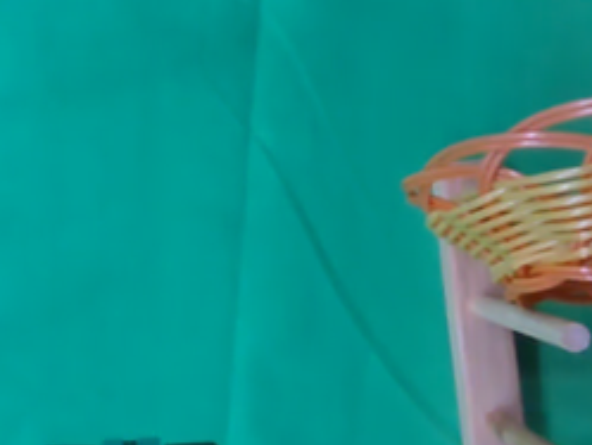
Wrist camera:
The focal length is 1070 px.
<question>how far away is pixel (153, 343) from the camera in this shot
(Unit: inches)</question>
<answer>Close to 16.7 inches.</answer>
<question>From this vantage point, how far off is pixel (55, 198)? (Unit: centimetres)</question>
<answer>That's 41.6 centimetres.</answer>
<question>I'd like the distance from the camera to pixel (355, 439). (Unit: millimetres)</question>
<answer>Pixel (355, 439) sits about 437 millimetres away.</answer>
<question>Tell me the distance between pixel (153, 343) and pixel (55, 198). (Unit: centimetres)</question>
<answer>Somewhere around 6.9 centimetres.</answer>
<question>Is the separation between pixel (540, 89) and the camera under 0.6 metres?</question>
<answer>yes</answer>
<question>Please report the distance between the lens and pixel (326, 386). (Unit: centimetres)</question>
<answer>The camera is 43.5 centimetres from pixel (326, 386).</answer>
